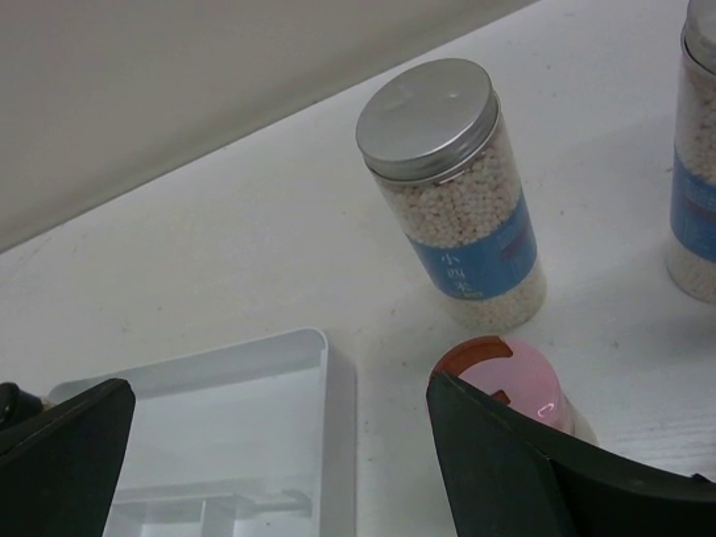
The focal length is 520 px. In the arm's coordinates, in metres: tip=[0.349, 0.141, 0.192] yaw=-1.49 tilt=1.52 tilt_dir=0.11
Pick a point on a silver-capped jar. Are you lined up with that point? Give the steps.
Silver-capped jar: at (430, 131)
Going straight down, the gripper lands at: (456, 524)
Error right in the image ≈ 0.057 m, ignoring height (the point only appears left of the landing spot because of the viewpoint)
Error up in the image ≈ 0.107 m
Image right, in the arm's axes = (cos(yaw), sin(yaw)) = (cos(-1.49), sin(-1.49)) = (0.081, -0.997)
Image up, in the arm's axes = (-sin(yaw), cos(yaw)) = (0.997, 0.081)
Move = error right * image right + error up * image up = 0.057 * (0.081, -0.997) + 0.107 * (0.997, 0.081) = (0.111, -0.048) m
Goal = tip + move = (0.349, 0.141) + (0.111, -0.048) = (0.460, 0.093) m
Length of the move = sqrt(0.111^2 + (-0.048)^2) = 0.121 m
Lined up (within 0.02 m)? 0.121 >= 0.02, so no
